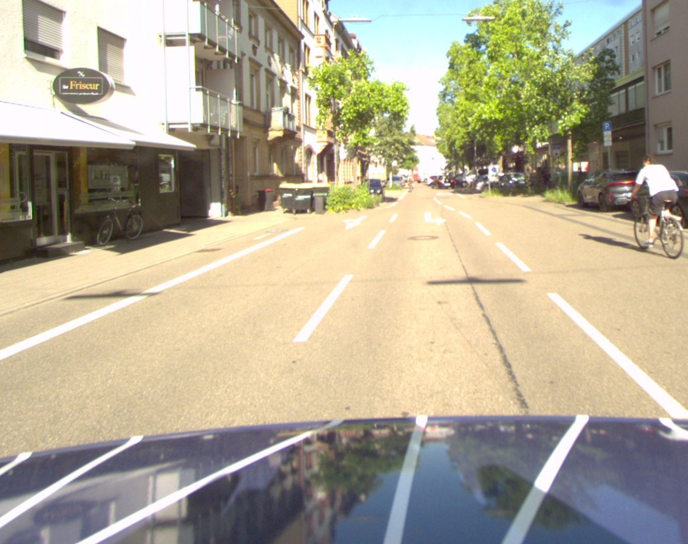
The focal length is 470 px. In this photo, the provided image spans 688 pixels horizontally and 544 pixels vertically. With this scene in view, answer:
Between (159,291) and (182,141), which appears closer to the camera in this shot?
(159,291)

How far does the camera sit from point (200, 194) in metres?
19.9

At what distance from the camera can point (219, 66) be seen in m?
18.9

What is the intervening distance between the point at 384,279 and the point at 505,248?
3.90 m

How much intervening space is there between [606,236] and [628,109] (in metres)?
21.0

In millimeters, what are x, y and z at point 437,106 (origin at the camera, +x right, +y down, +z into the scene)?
(14335, -24675, 67514)

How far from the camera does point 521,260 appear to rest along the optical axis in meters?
8.75

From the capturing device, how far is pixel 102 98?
10.7 metres

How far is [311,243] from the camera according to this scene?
12724mm

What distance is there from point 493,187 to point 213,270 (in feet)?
95.0

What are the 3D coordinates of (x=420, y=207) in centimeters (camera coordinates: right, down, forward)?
(391, -318, 2335)

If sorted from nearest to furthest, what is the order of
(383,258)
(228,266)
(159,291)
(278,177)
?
(159,291)
(383,258)
(228,266)
(278,177)

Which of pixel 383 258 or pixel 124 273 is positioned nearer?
pixel 383 258

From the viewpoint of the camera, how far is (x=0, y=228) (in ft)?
34.4

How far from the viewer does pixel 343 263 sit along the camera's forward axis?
955 cm

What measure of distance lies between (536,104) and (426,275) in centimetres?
1847

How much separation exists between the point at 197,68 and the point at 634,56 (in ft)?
239

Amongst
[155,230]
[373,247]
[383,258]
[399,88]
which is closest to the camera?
[383,258]

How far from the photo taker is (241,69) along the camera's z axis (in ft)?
69.7

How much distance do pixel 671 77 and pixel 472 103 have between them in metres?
22.6

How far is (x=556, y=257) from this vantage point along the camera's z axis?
889 centimetres

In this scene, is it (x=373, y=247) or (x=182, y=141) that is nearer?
(x=373, y=247)

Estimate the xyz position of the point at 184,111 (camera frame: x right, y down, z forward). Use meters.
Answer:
(-4.85, -5.01, 15.11)
